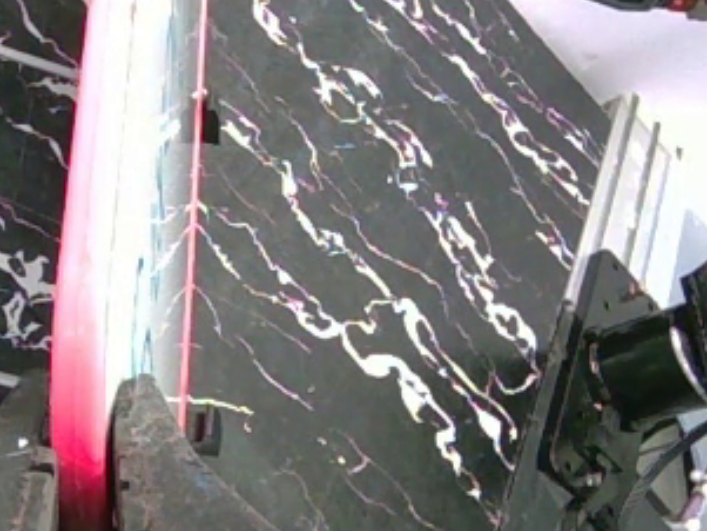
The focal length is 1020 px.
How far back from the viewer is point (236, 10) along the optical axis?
22.44 inches

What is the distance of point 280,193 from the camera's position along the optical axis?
539 millimetres

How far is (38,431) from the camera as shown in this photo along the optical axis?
10.9 centimetres

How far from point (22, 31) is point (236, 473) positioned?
22.3 centimetres

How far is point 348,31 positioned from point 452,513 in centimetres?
29.3

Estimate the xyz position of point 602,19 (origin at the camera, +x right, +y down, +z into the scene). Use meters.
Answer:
(0.182, -0.187, 0.839)

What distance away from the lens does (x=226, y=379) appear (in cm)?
46.3

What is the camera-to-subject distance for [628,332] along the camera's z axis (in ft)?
2.174

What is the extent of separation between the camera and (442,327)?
59.7cm

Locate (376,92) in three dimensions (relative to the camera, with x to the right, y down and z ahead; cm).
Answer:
(1.1, -10.5, 64.0)

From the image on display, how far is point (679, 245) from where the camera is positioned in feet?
2.840

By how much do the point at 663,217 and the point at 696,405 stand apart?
241 mm

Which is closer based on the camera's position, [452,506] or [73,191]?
[73,191]

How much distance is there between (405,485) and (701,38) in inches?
18.68

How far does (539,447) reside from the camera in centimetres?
61.7

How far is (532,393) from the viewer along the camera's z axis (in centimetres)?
63.6

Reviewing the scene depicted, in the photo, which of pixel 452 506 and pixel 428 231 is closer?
pixel 452 506

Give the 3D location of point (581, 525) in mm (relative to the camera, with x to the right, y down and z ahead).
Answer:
(122, 145, 612)

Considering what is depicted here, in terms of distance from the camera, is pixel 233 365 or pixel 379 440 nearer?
pixel 233 365

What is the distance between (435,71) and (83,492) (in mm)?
614

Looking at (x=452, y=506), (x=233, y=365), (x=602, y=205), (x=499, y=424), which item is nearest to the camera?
(x=233, y=365)

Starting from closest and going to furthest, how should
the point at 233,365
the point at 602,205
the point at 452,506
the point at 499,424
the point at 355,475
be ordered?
1. the point at 233,365
2. the point at 355,475
3. the point at 452,506
4. the point at 499,424
5. the point at 602,205
